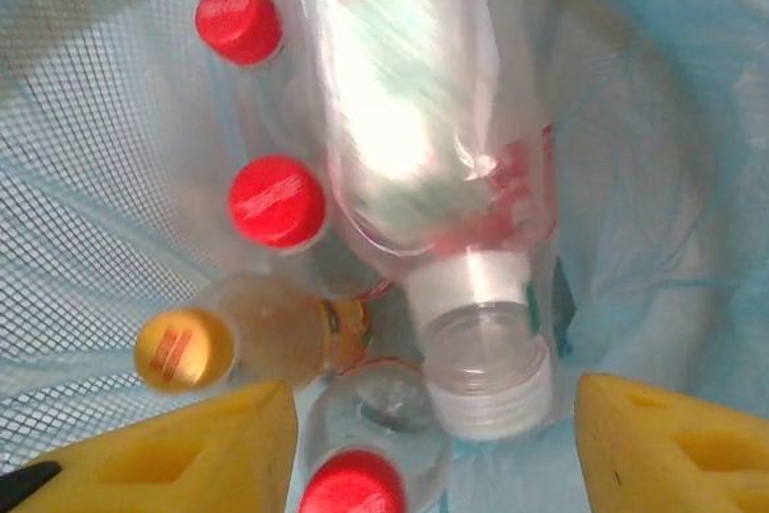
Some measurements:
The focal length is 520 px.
<question>Reading the photo as a north-up map, which of the red cap at (x=277, y=203) or the orange cap at (x=182, y=350) would you reach first when walking in from its northern edge?</question>
<answer>The red cap.</answer>
<question>If a loop walks image rows from top to bottom, which of the orange cap at (x=182, y=350) or the red cap at (x=277, y=203) does it hit last?</question>
<answer>The orange cap.</answer>
